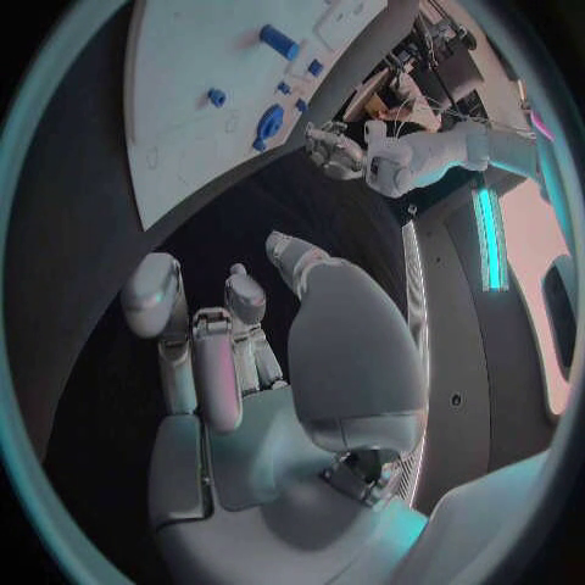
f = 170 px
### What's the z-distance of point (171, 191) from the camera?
The camera sees point (171, 191) at a depth of 17.5 cm.

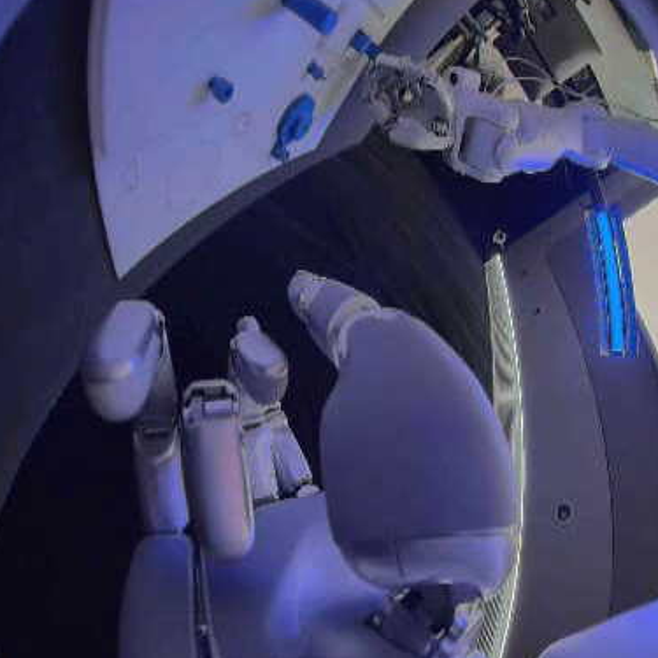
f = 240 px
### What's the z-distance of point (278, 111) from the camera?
The camera sees point (278, 111) at a depth of 23.4 cm.

